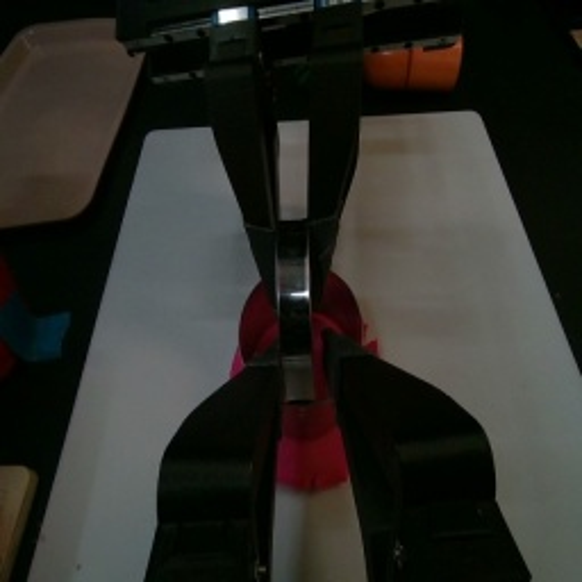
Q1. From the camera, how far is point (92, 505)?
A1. It's about 0.172 m away.

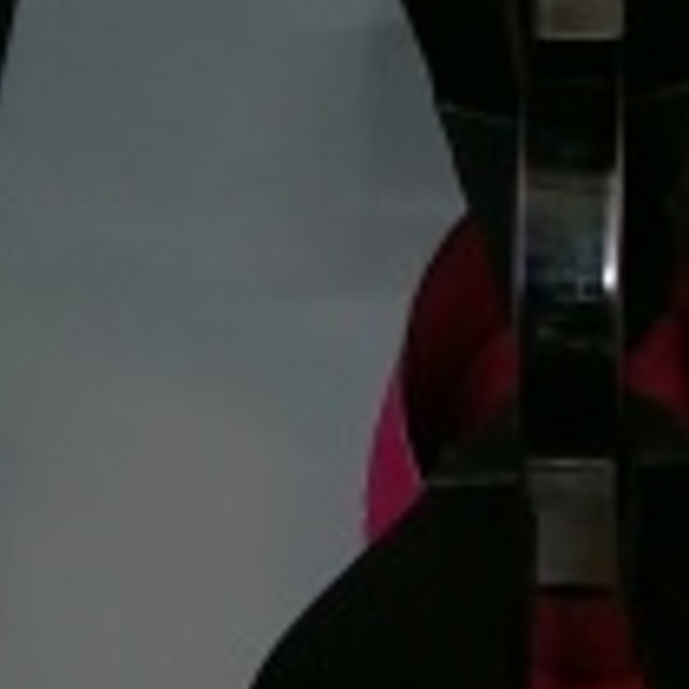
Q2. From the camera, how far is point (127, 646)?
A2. It's about 0.178 m away.

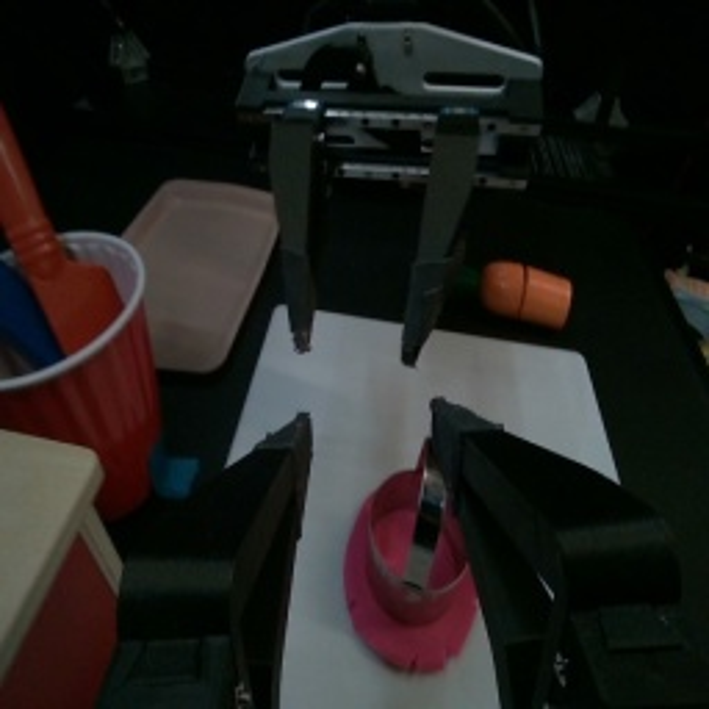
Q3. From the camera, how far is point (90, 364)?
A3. It's about 0.194 m away.

